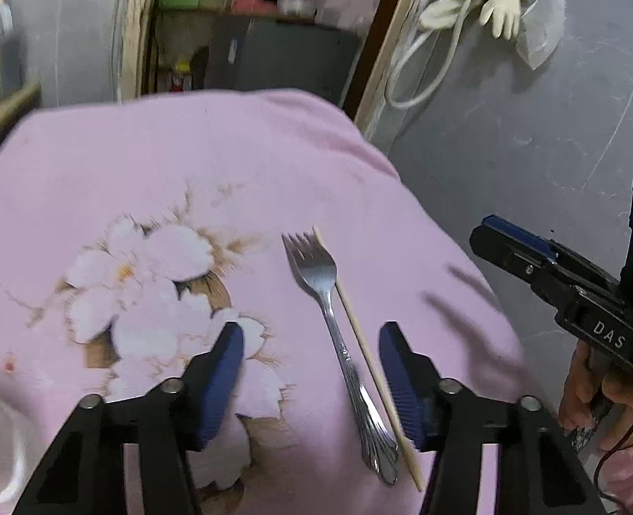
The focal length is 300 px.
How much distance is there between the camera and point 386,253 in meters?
0.231

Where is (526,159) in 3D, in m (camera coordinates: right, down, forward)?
(0.521, -0.240, 0.561)

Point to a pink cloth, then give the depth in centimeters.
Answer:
[163,170], 22.3 centimeters

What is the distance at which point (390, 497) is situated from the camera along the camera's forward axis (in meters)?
0.109

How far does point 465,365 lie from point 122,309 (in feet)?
0.711

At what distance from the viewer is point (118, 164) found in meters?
0.212

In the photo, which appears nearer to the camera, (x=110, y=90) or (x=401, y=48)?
(x=110, y=90)

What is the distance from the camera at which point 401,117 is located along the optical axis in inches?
34.63

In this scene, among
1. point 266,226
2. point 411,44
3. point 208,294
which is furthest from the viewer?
point 411,44

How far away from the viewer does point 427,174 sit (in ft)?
2.810

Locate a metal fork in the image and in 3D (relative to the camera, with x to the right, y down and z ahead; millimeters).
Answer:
[333, 337], at (10, 47, 169)

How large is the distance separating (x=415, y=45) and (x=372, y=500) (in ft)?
2.793

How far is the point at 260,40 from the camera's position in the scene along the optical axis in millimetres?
815

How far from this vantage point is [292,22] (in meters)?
0.827

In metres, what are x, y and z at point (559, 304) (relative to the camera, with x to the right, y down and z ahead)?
(0.118, 0.023, 0.105)

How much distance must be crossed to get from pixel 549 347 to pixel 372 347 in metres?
0.706

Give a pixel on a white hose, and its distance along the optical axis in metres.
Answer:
[456,36], 0.549 metres

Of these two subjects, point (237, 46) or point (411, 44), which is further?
point (237, 46)

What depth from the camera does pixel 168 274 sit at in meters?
0.161

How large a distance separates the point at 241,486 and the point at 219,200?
0.640ft
